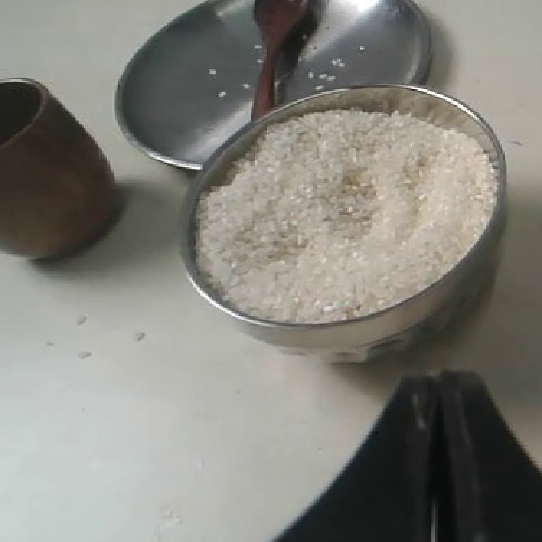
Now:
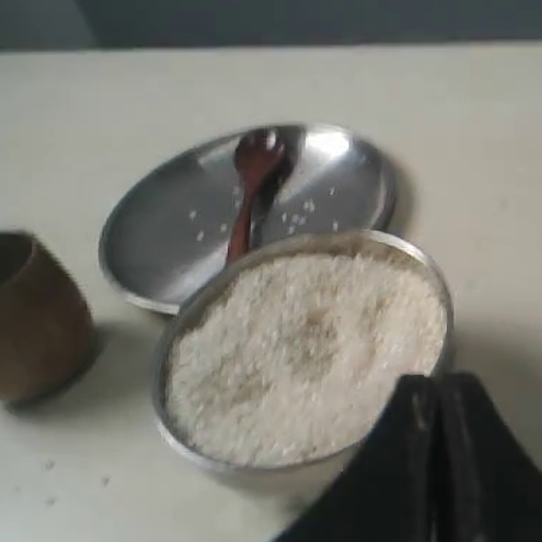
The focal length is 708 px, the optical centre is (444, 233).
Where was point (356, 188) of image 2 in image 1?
[389, 42]
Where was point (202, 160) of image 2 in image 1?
[220, 13]
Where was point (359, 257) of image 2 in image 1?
[397, 114]
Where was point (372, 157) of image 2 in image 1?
[405, 10]
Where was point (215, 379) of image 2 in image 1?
[247, 236]
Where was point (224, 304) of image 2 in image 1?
[252, 161]
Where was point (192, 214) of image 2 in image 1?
[212, 70]
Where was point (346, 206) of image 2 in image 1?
[379, 62]
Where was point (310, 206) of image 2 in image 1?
[339, 63]
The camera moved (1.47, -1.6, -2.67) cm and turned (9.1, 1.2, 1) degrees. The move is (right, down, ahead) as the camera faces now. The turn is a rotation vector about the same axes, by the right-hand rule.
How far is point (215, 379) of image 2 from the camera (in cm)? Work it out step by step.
Match in image 1: (247, 236)
Lens distortion: small
Without the rotation = (247, 236) rotated by (-9.1, -1.2, -1) degrees = (229, 354)
Parallax in y = 354 - 379 = -25 px
Pixels from centre = 354 - 233 = 121 px
Depth = (focal length * move down - pixels from centre * move ahead) / parallax = (708 * (-1.6) - 121 * (-2.67)) / (-25) = (-1132.8 - (-323.07)) / (-25) = -809.73 / (-25) = 32.4 cm
